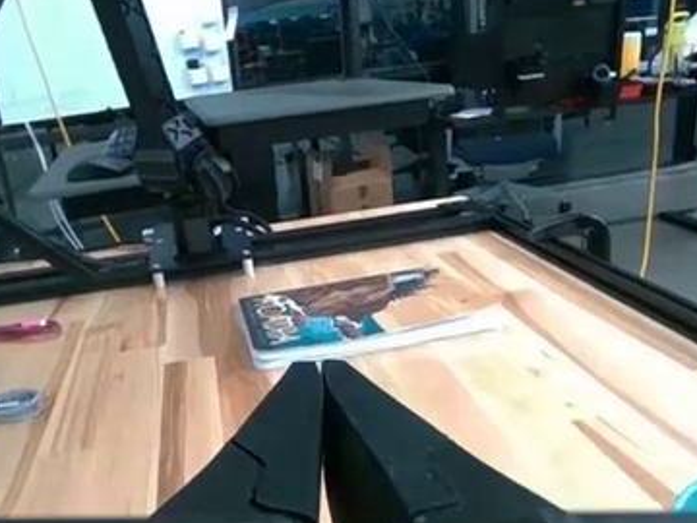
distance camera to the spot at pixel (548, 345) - 516 mm
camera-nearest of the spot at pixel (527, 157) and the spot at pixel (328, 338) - The spot at pixel (328, 338)
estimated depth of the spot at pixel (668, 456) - 385 mm
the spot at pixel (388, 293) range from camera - 624 mm
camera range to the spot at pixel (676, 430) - 407 mm
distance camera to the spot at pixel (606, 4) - 2292 mm
